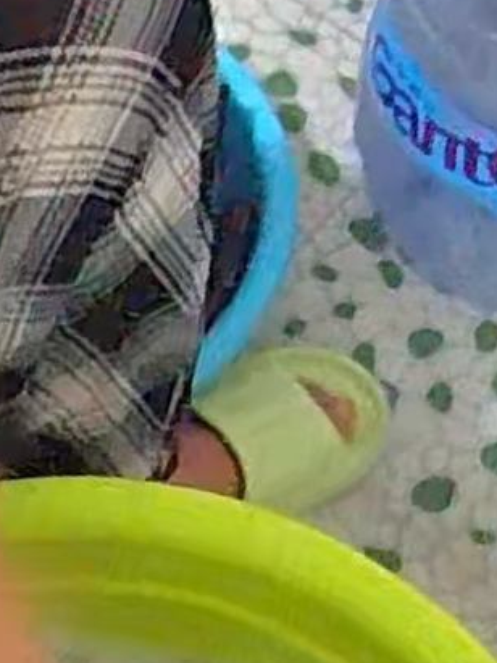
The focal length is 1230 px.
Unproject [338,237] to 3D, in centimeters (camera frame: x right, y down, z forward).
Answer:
(6.5, -6.8, 88.4)

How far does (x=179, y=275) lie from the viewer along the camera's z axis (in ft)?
1.581

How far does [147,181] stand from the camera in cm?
43.1

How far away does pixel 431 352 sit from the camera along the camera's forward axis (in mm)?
854

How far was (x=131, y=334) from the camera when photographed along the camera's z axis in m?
0.490

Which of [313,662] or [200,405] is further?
[200,405]

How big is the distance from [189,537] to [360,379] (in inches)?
13.78

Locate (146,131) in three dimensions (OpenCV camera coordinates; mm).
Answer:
(-34, -67, 410)

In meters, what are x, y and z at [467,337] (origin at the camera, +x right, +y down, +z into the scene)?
(0.152, 0.004, 0.855)

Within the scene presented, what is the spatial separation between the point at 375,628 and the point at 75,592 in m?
0.114

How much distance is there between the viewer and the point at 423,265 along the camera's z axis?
2.867ft

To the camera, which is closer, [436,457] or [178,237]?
[178,237]

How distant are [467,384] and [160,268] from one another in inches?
16.25

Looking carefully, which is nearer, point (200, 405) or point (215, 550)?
point (215, 550)

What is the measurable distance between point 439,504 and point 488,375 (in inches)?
3.93

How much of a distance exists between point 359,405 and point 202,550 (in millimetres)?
343

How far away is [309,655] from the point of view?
47.0 cm

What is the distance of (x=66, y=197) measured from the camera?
1.323ft

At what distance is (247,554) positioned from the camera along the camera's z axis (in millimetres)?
457

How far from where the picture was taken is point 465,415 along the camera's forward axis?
828mm

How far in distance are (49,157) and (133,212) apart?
2.03 inches
